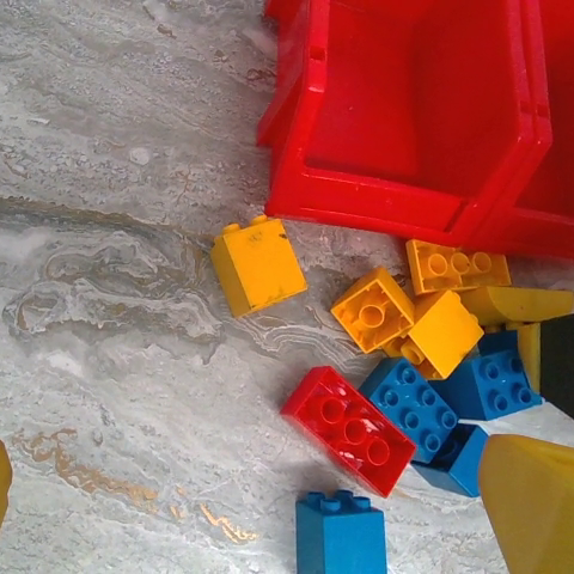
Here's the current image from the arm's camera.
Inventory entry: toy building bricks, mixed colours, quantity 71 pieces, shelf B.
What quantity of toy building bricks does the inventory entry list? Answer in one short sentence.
The entry lists 71 pieces.
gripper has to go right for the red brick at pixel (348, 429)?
yes
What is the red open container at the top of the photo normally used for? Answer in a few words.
Storing small parts
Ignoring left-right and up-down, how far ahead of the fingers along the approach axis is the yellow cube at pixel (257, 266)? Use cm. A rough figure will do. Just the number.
14
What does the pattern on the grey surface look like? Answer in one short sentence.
It has a swirling, marble-like pattern with some brownish streaks.
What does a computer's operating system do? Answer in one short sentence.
It manages the computer's hardware and lets other programs run.
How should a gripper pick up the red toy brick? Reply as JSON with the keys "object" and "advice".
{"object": "red toy brick", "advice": "Grip it by two opposite flat sides and avoid bumping the bricks next to it."}
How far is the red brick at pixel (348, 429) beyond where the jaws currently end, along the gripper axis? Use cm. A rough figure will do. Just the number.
12
